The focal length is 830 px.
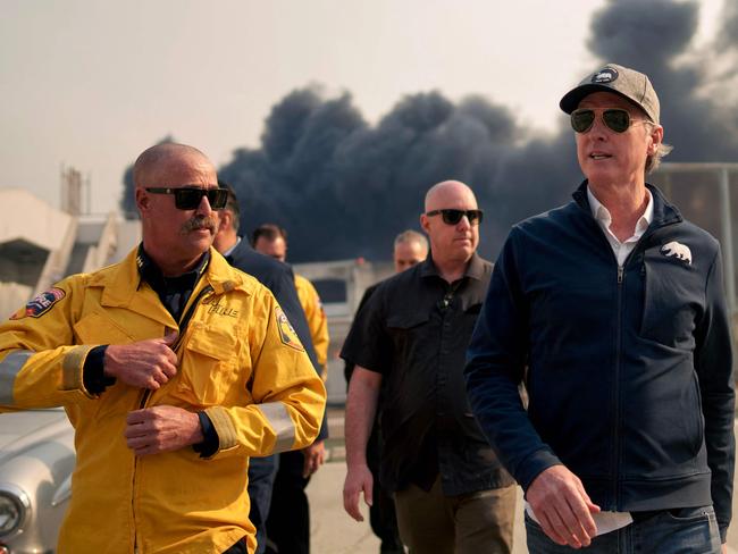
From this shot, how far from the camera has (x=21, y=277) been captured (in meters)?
37.5

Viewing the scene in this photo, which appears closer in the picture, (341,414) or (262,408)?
(262,408)

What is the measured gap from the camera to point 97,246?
3444 centimetres

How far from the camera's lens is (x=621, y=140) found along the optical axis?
6.73 ft

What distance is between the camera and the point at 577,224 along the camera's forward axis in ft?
6.77

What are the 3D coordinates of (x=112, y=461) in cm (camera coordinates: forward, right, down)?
(210, -65, 47)

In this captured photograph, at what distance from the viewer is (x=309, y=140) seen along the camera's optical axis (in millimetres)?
65750

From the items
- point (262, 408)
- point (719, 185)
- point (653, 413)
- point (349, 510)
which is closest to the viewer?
point (653, 413)

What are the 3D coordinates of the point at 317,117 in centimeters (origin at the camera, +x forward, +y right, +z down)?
(6731, -420, -1298)

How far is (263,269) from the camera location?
375 centimetres

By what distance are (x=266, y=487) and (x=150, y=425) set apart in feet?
4.70

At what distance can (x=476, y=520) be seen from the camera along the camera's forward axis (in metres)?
3.13

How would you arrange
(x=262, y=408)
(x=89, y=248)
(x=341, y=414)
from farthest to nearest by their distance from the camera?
(x=89, y=248) → (x=341, y=414) → (x=262, y=408)

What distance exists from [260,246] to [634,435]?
4.64 metres

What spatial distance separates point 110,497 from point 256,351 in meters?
0.54

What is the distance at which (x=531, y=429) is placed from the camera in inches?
73.4

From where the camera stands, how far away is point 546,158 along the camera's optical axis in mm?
59000

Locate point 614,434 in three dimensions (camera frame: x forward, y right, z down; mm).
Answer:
(1850, 550, 352)

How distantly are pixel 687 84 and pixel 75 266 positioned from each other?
42932 mm

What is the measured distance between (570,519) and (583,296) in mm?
511

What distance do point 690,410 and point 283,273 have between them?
2.20 meters

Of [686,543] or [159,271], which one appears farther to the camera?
[159,271]

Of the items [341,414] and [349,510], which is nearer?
[349,510]
